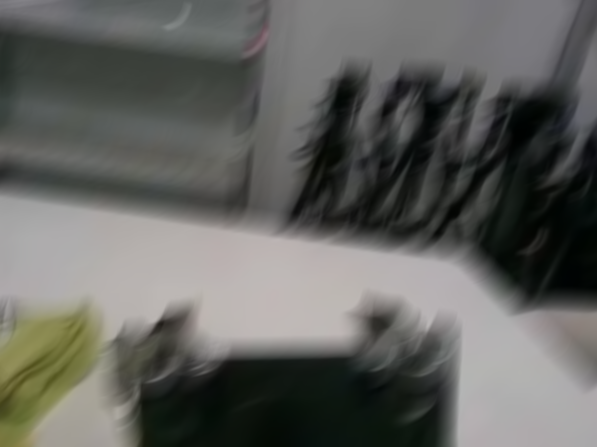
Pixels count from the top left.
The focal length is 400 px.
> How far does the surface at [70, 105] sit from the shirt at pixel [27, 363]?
4.4 feet.
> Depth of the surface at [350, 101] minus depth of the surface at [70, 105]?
-1.1 feet.
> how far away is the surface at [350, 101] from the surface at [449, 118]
1.6 feet.
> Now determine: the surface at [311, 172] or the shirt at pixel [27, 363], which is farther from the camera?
The surface at [311, 172].
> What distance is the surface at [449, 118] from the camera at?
4.5 feet.
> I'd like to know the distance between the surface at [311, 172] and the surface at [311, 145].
0.4 feet.
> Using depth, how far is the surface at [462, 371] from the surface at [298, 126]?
4.1 feet.
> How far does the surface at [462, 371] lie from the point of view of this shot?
1.3 feet.
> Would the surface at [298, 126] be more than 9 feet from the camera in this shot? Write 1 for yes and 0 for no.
0
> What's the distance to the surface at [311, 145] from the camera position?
4.4 feet.
